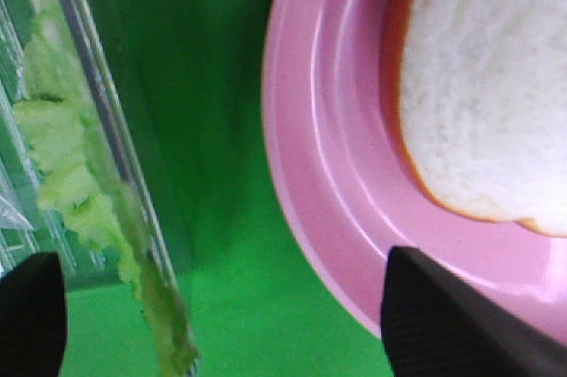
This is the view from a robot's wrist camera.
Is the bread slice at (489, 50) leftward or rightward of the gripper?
Right for the bread slice at (489, 50).
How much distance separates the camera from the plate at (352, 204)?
Roughly 177 mm from the viewpoint.
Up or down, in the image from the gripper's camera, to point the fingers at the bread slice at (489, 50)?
Should be up.
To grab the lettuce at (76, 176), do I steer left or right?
Left, I think.
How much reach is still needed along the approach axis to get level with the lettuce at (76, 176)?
69 mm in the pointing direction.
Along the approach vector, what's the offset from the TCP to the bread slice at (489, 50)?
That'd be 41 mm.
